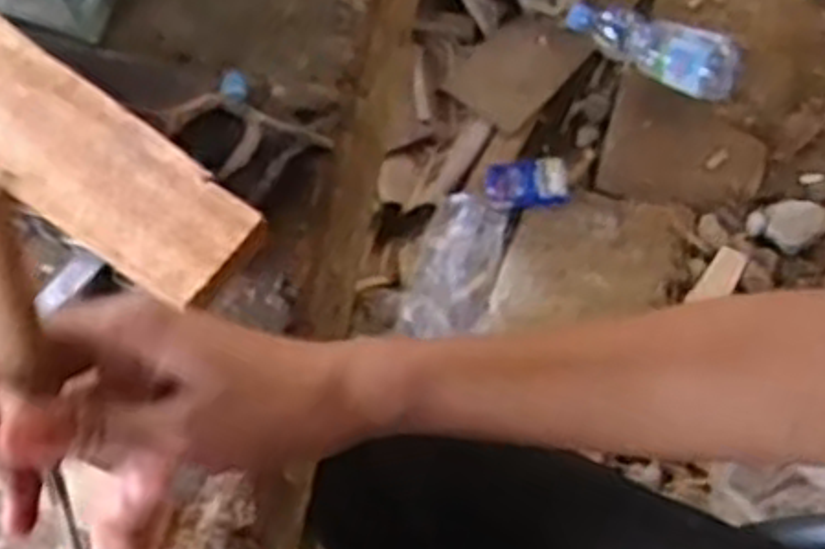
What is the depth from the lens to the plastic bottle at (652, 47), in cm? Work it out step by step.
Edges: (565, 28), (740, 71)
True size across the line of sight ~ 23.4 cm
Size in pixels = sqrt((740 - 565)**2 + (71 - 28)**2) = 180 px
Focal length ~ 1140 px
Distance from the camera = focal length * true size / size in pixels = 1140 * 23.4 / 180 = 148.2 cm
